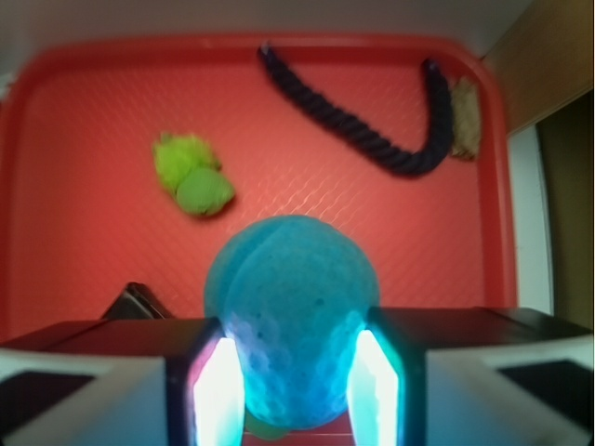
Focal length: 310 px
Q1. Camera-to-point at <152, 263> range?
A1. Roughly 0.227 meters from the viewpoint.

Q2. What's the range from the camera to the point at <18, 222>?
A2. 0.229 meters.

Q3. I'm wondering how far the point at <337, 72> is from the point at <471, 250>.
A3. I get 0.177 meters.

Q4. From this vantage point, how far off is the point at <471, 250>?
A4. Estimated at 0.231 meters.

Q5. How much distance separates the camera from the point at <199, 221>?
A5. 0.231 meters.

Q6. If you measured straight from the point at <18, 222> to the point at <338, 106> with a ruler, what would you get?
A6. I'd say 0.273 meters.

